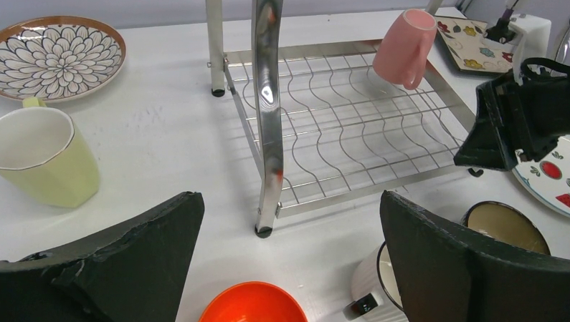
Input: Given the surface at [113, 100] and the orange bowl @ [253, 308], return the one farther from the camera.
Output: The surface at [113, 100].
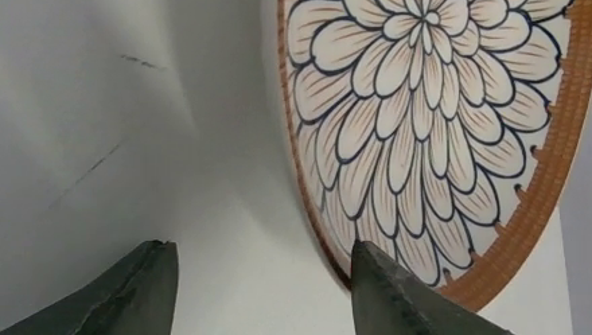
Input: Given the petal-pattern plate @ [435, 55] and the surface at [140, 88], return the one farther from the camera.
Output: The petal-pattern plate @ [435, 55].
